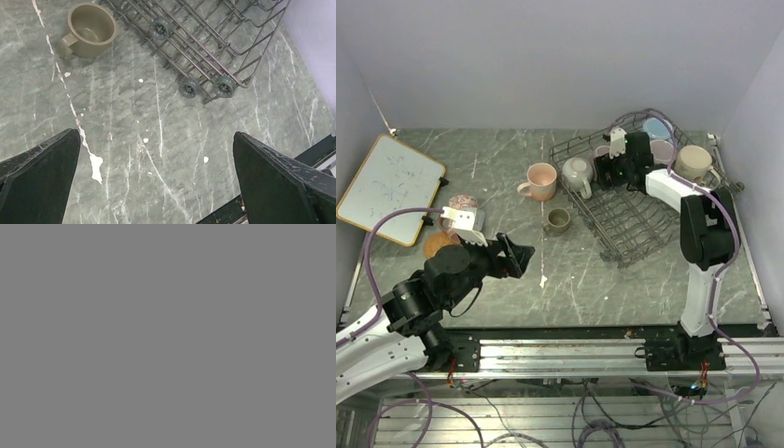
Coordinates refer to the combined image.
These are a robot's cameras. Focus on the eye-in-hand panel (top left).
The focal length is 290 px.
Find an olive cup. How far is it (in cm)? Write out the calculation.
Pixel: (91, 28)
Edge pixels: (81, 57), (98, 5)
Size in pixels = √((98 - 81)² + (57 - 5)²) = 55 px
Real size ≈ 7.5 cm
Distance = focal length × real size / size in pixels = 290 × 7.5 / 55 = 39.5 cm
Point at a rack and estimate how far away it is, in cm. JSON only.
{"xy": [218, 32], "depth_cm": 58.5}
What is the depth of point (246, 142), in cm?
13.0
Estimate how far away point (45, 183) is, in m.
0.106
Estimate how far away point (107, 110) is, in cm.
40.1
